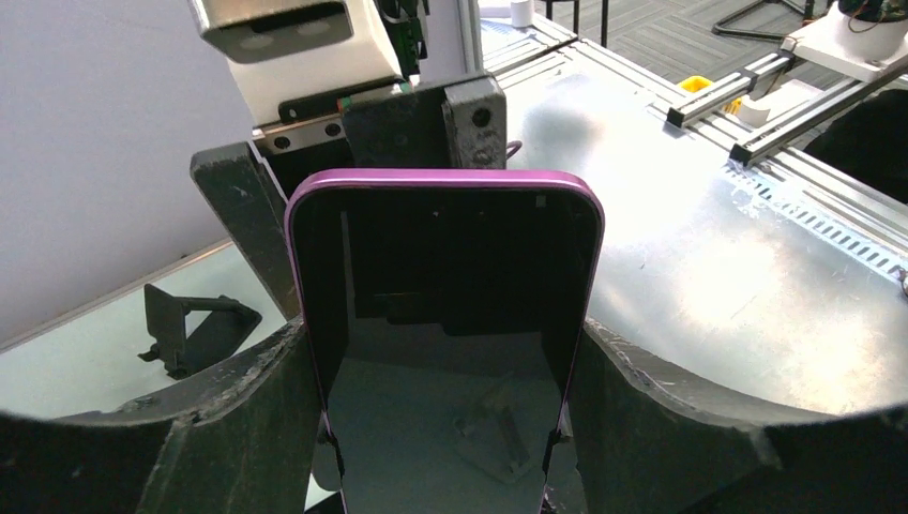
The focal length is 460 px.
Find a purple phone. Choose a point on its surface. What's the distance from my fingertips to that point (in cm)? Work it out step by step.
Where the fingertips would meet: at (449, 313), depth ≈ 14.9 cm
Purple phone: at (445, 256), depth ≈ 11.1 cm
Forward = object depth - fingertip depth = 11.1 - 14.9 = -3.8 cm
Right of the fingertips ≈ 0.0 cm
Down from the fingertips ≈ -1.8 cm
Straight-line distance = √(forward² + right² + down²) = √((-3.8)² + 0.0² + (-1.8)²) = 4.2 cm
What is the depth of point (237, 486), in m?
0.078
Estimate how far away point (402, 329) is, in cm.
12.1
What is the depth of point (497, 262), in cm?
11.2
